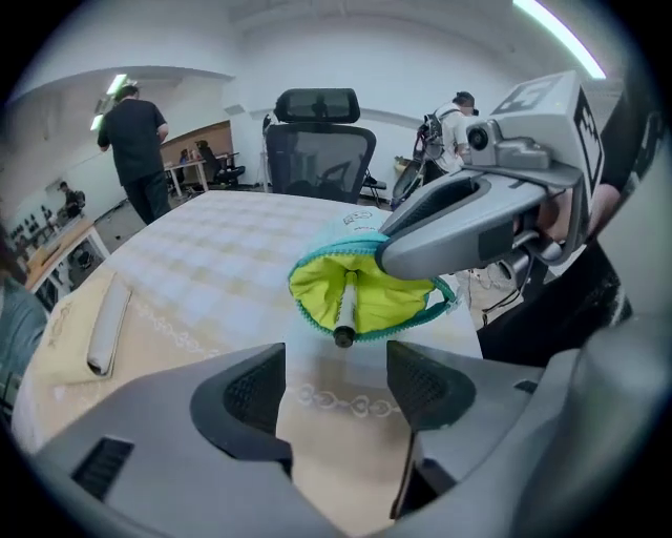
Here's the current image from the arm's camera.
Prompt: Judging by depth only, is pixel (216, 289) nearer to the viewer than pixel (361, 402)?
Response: no

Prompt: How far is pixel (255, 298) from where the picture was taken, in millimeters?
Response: 205 mm

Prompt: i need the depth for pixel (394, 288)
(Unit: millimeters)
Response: 112 mm

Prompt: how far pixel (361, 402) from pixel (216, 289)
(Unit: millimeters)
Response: 240 mm

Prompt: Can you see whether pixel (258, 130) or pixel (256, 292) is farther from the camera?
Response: pixel (258, 130)

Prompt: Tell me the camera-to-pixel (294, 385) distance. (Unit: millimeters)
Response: 137 mm

